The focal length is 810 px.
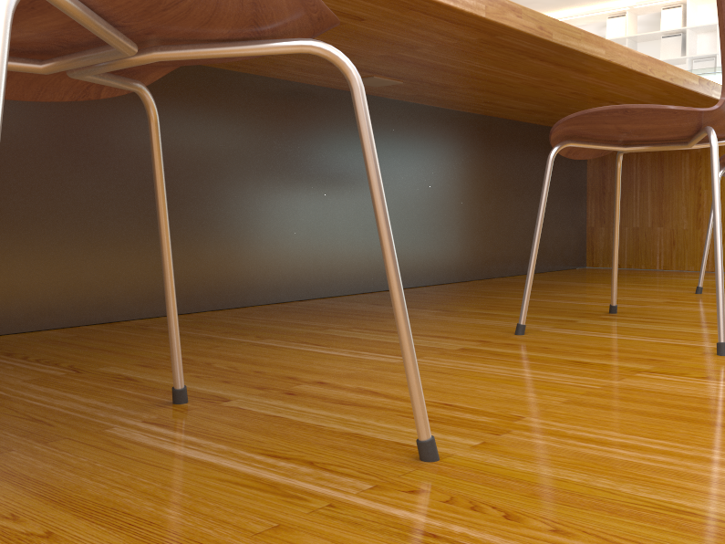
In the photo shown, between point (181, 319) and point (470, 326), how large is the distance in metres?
0.61

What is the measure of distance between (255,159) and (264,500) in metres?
1.42

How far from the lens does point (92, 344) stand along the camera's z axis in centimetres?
141

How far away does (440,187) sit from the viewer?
253cm

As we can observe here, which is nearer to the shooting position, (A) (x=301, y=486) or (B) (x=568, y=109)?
(A) (x=301, y=486)

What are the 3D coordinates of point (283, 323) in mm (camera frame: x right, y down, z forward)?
(-161, 104, 1655)

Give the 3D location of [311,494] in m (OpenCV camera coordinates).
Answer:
(-0.04, 0.17, 0.64)

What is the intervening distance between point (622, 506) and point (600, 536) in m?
0.06

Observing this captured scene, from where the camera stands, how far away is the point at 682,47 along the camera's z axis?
915 centimetres

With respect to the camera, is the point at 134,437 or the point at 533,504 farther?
the point at 134,437

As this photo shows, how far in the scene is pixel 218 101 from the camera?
187 cm

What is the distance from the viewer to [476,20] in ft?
4.59

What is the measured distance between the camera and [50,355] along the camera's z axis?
1.30 meters

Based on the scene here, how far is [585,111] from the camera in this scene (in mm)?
1372

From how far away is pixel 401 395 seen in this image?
3.21ft

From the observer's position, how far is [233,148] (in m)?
1.91

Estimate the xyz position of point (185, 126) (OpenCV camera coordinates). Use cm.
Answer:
(-39, -32, 181)

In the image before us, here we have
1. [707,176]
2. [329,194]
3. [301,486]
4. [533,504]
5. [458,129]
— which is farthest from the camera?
[707,176]

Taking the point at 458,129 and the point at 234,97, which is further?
the point at 458,129

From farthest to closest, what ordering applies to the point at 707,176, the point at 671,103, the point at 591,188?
the point at 591,188
the point at 707,176
the point at 671,103

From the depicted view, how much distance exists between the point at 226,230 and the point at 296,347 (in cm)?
63

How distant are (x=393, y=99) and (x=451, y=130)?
0.30 meters

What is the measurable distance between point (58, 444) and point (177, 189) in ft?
3.52
